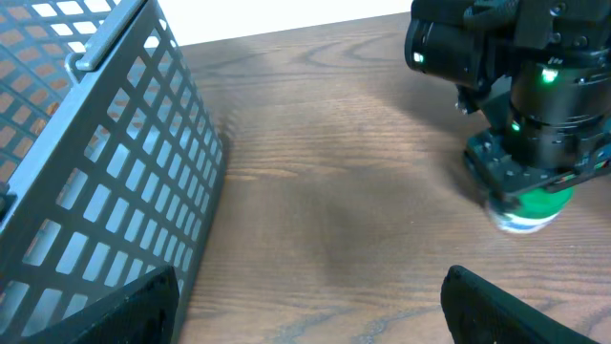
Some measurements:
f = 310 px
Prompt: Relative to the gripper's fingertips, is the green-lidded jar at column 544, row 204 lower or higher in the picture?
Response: higher

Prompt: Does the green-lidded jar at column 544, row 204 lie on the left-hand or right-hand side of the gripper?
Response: right

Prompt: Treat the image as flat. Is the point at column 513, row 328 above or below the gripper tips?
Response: below

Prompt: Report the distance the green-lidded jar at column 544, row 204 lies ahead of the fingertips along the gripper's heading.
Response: roughly 170 millimetres

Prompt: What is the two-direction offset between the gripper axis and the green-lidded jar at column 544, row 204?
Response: 218 millimetres to the right and 78 millimetres down

